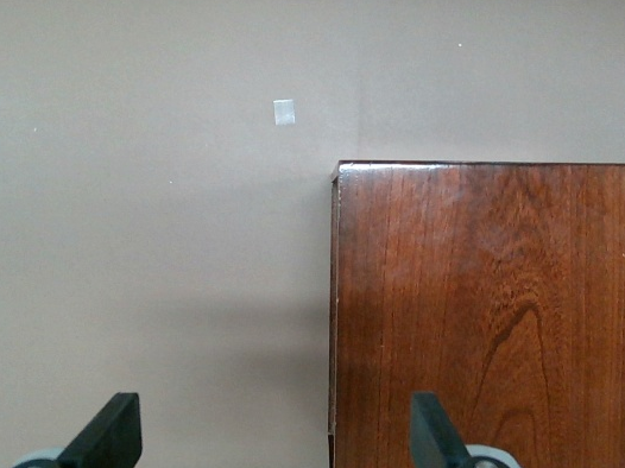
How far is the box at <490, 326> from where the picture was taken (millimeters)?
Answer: Approx. 374 millimeters.
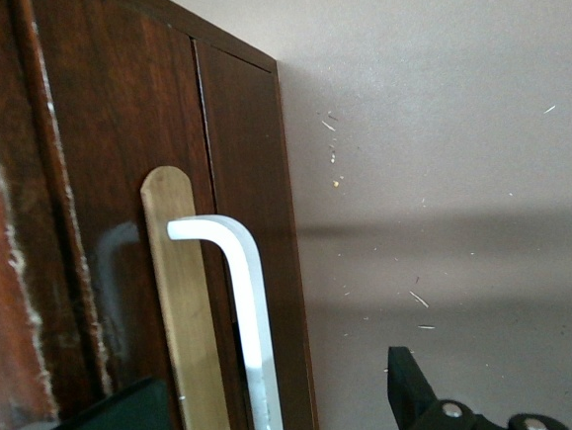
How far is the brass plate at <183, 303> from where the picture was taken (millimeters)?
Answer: Approx. 153 millimeters.
